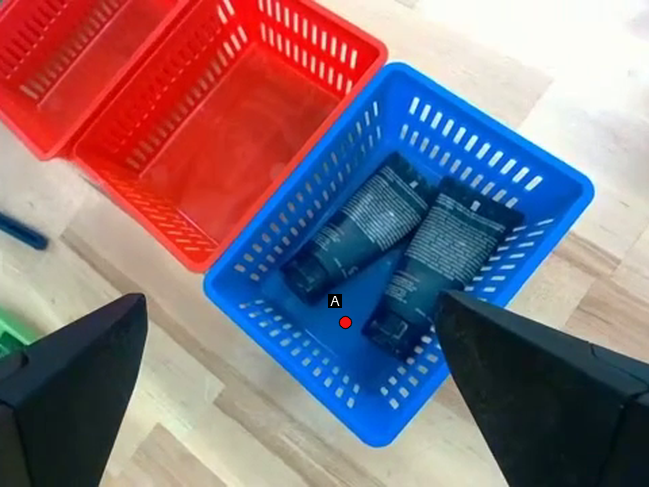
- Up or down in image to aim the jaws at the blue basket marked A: down
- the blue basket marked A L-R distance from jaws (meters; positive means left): -0.039
